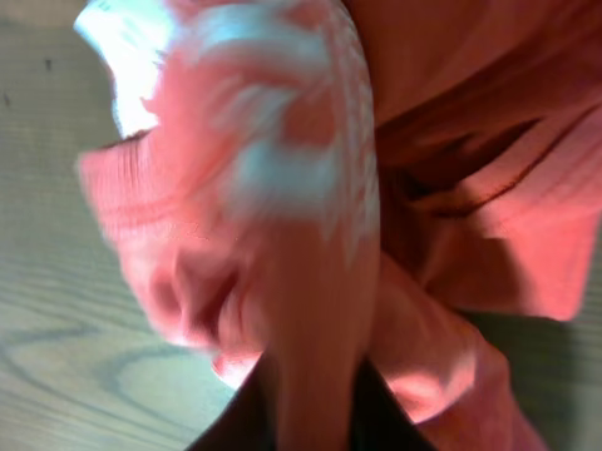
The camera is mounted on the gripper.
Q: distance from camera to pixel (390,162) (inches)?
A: about 6.9 inches
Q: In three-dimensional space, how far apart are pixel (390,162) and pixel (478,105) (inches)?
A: about 1.6 inches
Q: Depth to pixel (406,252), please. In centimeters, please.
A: about 18.3 centimeters
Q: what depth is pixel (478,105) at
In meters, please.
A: about 0.159 meters
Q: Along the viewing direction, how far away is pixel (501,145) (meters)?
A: about 0.162 meters
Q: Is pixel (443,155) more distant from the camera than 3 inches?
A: yes
